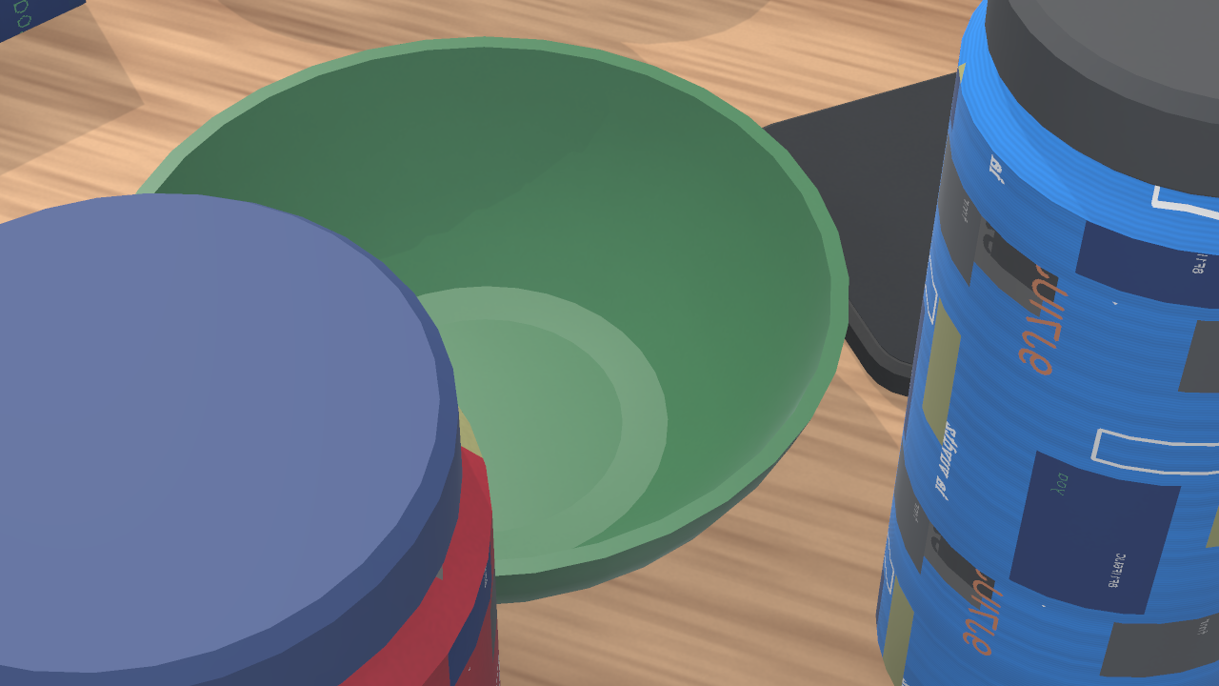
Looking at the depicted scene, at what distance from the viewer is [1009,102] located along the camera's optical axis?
292 millimetres

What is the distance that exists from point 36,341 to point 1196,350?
0.140m

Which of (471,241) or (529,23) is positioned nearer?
(471,241)

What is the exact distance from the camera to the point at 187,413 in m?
0.259

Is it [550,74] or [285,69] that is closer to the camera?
[550,74]

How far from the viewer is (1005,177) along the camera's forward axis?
29.1 centimetres

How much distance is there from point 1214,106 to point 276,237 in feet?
0.359

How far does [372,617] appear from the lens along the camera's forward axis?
0.248 meters

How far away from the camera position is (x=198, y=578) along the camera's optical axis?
9.59 inches

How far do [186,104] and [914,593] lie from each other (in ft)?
0.662

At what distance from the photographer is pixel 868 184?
457mm

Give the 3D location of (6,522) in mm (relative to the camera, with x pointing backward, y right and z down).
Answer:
(-248, -64, 19)

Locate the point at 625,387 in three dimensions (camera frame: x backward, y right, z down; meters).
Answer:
(-0.426, 0.003, 0.008)

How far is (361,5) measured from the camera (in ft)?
1.659

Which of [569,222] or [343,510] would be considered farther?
[569,222]

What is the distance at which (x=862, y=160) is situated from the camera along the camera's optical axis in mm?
461

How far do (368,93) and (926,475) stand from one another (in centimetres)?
14.4
